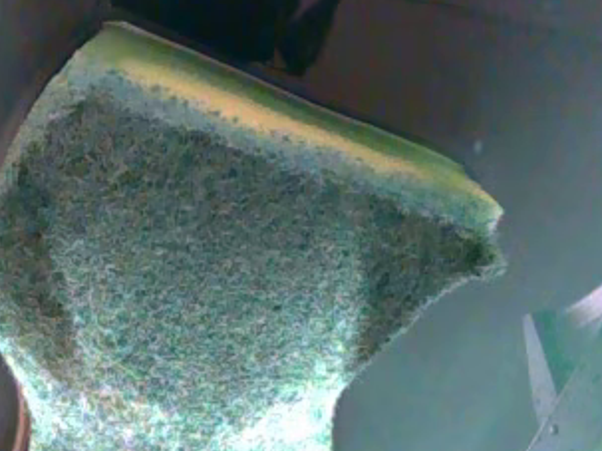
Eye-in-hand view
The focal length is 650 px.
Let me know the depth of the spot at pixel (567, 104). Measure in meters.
0.115

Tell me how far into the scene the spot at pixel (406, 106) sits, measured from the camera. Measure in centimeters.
11.1

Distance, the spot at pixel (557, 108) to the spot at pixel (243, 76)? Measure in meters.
0.053

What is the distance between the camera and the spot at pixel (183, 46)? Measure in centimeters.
10.1

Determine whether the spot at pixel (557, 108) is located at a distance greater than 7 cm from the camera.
Yes.

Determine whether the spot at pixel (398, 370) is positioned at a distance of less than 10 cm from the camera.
No.

